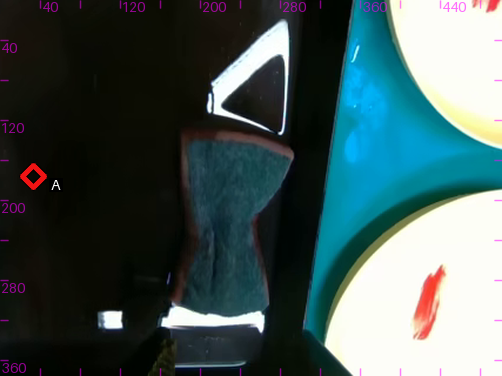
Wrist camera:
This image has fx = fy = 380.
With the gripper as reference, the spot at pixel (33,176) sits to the left.
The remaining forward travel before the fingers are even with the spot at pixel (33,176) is 0.107 m.
